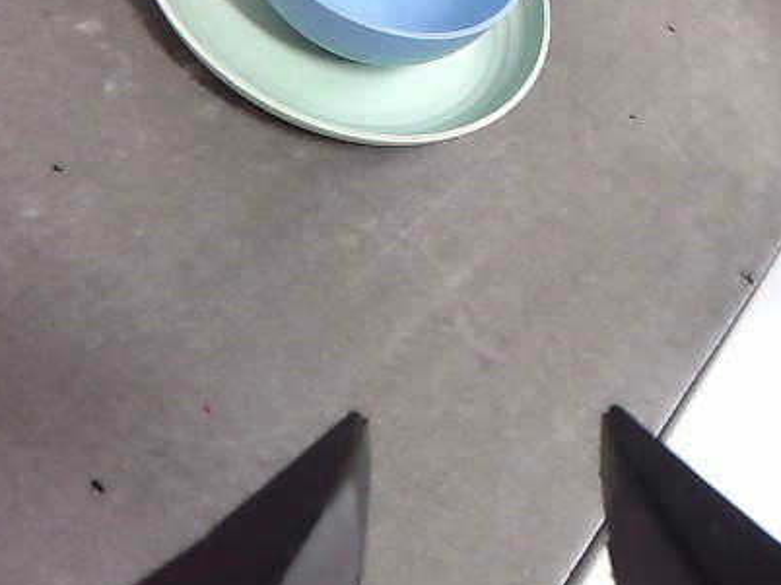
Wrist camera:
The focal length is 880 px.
<question>Along the line the hand is pointing, how far ahead of the fingertips does the green plate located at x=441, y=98 lie?</question>
<answer>32.2 cm</answer>
<question>teleop check: sideways distance from claw to the green plate?</question>
<answer>2.4 cm to the left</answer>
